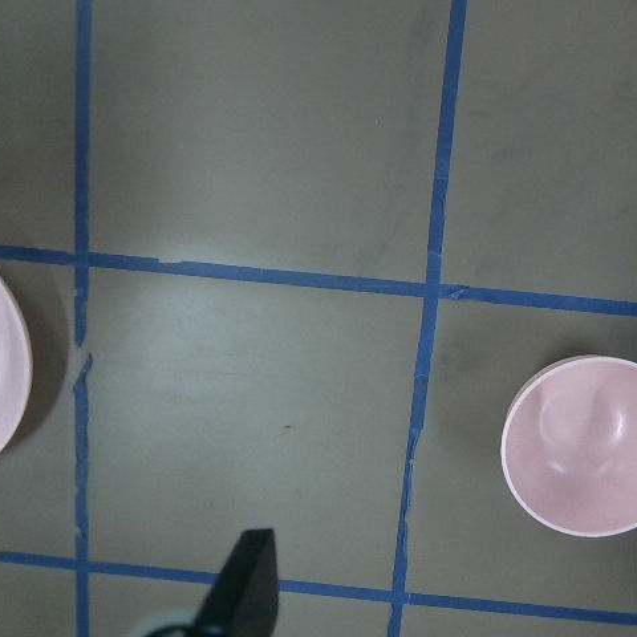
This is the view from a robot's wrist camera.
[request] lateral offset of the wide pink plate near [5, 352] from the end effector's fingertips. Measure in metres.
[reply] 0.301 metres left
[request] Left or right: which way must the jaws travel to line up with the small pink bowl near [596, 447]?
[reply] right
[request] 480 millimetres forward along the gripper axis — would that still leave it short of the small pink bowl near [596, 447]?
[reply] no
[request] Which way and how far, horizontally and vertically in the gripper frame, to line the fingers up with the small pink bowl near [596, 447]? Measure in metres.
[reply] 0.120 metres right; 0.063 metres down
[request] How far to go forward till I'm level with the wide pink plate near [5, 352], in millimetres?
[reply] 275 millimetres
